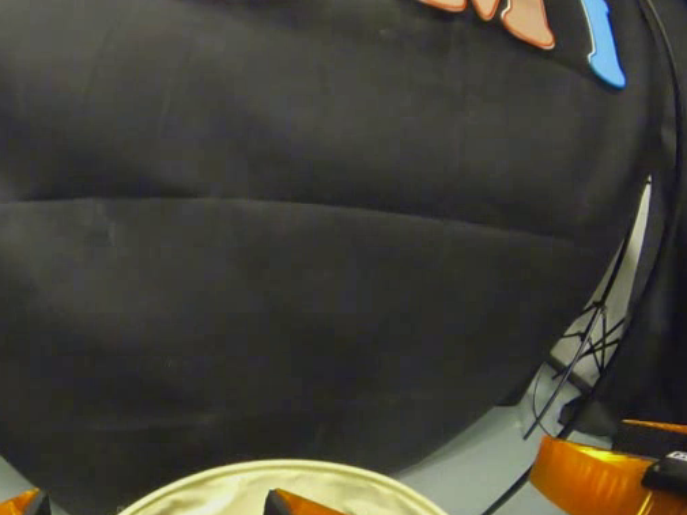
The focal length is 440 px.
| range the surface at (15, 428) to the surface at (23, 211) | 13.8 inches |
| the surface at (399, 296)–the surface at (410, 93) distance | 11.9 inches |
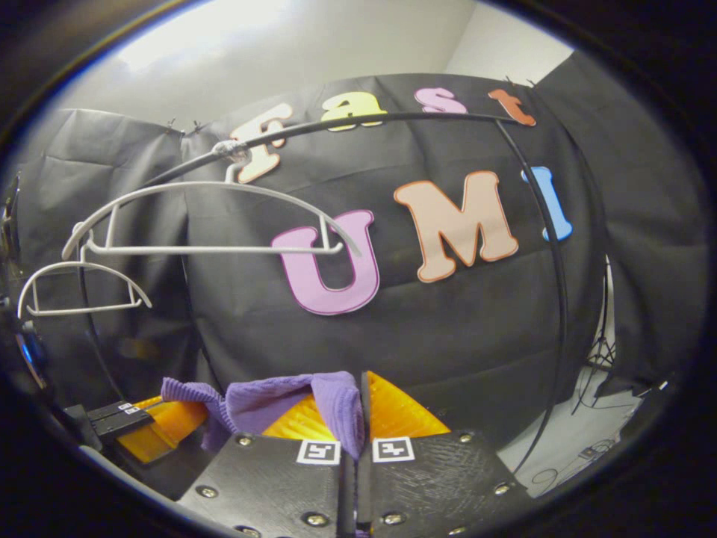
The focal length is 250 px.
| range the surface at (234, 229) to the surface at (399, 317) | 23.5 inches |
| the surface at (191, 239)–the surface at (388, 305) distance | 27.9 inches |
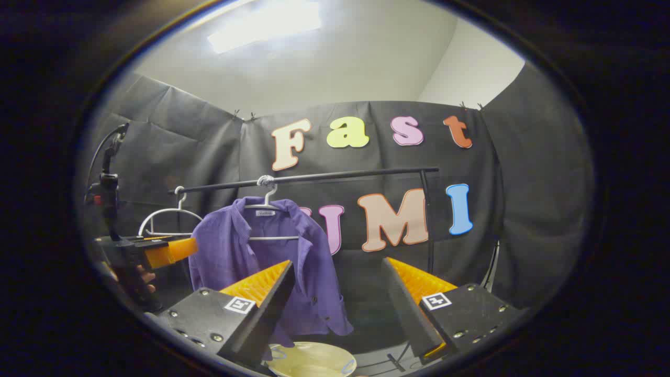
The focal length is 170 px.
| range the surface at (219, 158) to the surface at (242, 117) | 20.9 inches |
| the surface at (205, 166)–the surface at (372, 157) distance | 35.9 inches |
